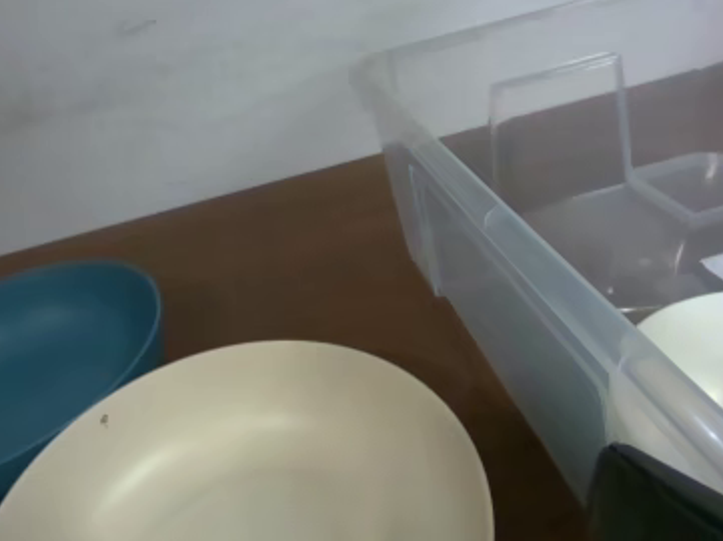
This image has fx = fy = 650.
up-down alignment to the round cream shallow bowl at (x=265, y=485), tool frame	down: 17 cm
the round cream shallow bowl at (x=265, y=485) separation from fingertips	23 cm
